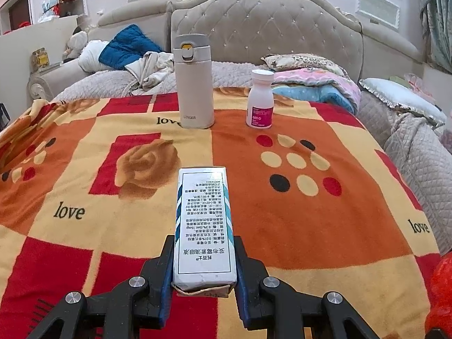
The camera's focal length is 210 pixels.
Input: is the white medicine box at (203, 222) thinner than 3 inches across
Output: Yep
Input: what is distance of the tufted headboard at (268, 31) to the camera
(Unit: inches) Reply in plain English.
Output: I'd say 43.4 inches.
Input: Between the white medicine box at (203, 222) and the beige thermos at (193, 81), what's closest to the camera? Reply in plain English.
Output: The white medicine box is in front.
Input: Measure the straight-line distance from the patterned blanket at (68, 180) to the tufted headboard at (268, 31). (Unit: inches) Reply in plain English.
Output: About 59.0 inches.
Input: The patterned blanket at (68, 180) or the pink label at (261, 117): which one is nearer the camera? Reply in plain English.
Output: The patterned blanket is closer.
